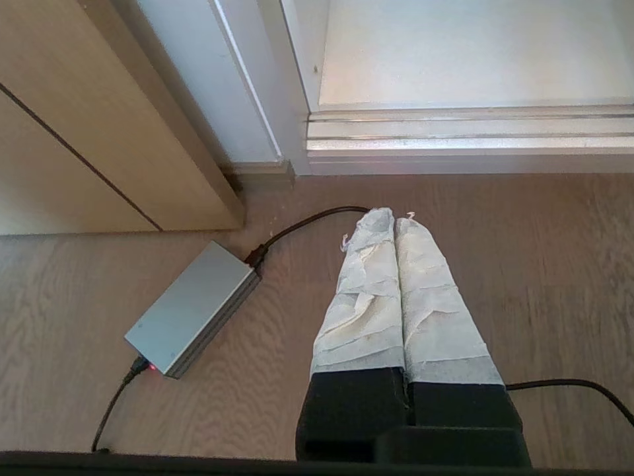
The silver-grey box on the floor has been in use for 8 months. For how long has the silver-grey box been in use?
8 months
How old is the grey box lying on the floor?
Can't tell from the photo.
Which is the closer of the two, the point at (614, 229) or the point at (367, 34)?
the point at (614, 229)
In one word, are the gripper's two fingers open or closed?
Closed
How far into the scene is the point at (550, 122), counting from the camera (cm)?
approx. 74.8 centimeters
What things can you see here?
A silver-grey box with black cables, a gripper with taped fingers, a wooden cabinet or door panel, and a white doorway with a track, around a wood floor.
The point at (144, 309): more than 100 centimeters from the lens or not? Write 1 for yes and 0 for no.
0
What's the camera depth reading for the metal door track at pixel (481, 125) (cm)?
approx. 76.9 centimeters
